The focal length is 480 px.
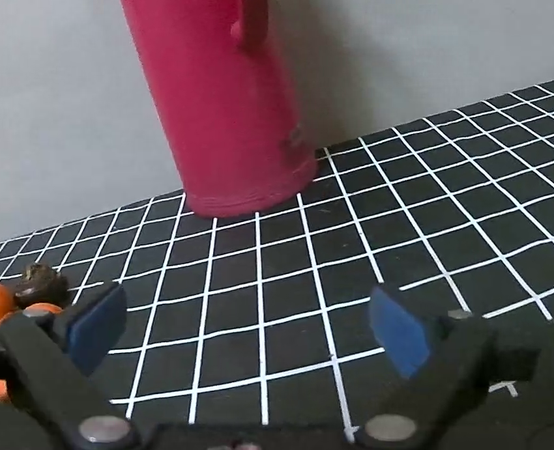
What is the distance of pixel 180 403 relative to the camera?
244 mm

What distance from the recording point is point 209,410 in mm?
235

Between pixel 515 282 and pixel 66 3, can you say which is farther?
pixel 66 3

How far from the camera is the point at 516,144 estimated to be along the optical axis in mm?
392

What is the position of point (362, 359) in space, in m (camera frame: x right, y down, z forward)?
(0.044, 0.069, 0.240)

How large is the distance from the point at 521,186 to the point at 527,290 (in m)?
0.121

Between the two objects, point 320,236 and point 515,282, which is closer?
point 515,282

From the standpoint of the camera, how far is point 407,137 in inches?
18.55

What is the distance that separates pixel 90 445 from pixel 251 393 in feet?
0.641

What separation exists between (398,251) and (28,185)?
44.1cm

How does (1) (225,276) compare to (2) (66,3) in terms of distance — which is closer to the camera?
(1) (225,276)

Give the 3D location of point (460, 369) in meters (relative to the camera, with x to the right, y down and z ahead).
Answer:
(0.030, 0.024, 0.073)

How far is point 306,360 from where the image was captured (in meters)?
0.251

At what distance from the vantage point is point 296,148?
16.73 inches

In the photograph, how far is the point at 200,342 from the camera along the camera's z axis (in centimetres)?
28.6

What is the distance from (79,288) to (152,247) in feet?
0.244

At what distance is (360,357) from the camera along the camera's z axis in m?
0.242

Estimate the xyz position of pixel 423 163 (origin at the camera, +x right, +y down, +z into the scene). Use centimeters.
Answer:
(13.0, -5.3, 41.4)

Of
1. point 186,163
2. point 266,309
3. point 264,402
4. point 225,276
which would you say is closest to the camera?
point 264,402

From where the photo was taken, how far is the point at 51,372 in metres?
0.070

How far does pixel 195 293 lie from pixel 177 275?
0.106ft

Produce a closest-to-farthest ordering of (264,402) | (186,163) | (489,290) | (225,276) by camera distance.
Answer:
(264,402)
(489,290)
(225,276)
(186,163)

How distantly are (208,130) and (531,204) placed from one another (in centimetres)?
26.1
